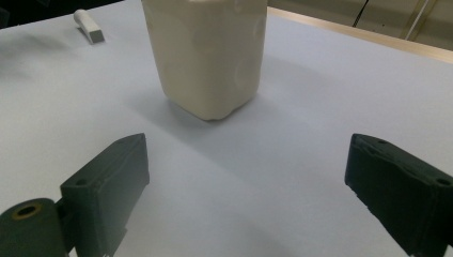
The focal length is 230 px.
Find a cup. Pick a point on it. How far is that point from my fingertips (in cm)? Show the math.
Where the fingertips would meet: pixel (244, 141), depth ≈ 11.2 cm
Cup: pixel (205, 53), depth ≈ 16.4 cm
Forward = object depth − fingertip depth = 16.4 − 11.2 = 5.2 cm
Right of the fingertips ≈ -2.3 cm
Down from the fingertips ≈ -6.0 cm
Total distance = √(forward² + right² + down²) = √(5.2² + (-2.3)² + (-6.0)²) = 8.3 cm
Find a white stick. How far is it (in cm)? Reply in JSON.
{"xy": [89, 26], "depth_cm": 34.6}
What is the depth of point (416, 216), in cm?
6.6
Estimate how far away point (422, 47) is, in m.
0.38
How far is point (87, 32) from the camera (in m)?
0.34
